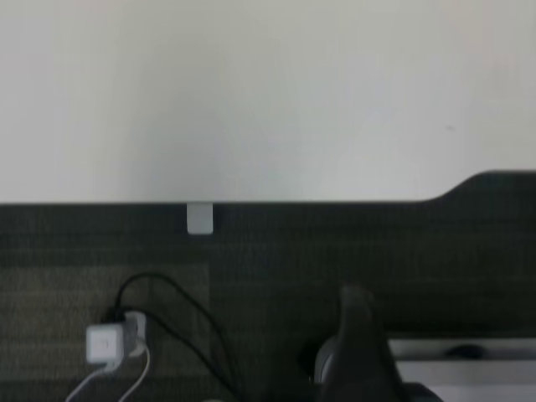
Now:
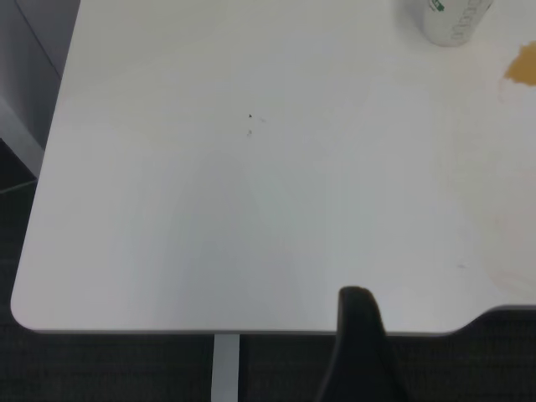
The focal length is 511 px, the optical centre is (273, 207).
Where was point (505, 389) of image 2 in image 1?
[469, 214]
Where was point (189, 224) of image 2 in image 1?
[144, 80]
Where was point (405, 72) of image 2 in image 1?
out of view
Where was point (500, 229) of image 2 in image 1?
[499, 85]
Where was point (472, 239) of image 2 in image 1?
[467, 96]
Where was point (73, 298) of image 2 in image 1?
[19, 167]
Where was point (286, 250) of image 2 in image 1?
[258, 112]
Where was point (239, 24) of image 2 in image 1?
out of view
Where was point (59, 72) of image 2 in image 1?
out of view
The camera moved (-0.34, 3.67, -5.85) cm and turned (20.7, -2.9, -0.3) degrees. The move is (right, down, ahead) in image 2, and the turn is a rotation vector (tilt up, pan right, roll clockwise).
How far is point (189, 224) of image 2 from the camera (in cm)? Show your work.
Same point in image 1: (144, 80)
Lens distortion: small
Without the rotation = (144, 80) rotated by (-20.7, 2.9, 0.3) degrees = (174, 267)
Parallax in y = 267 - 224 = 43 px
Pixels from centre = 267 - 207 = 60 px
Depth = (focal length * move down - pixels from centre * move ahead) / parallax = (511 * 3.67 - 60 * (-5.85)) / 43 = (1875.37 - (-351)) / 43 = 2226.37 / 43 = 51.8 cm
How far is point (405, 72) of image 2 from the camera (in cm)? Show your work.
Same point in image 1: out of view, so can't triangulate
Estimated depth ~ 59.3 cm
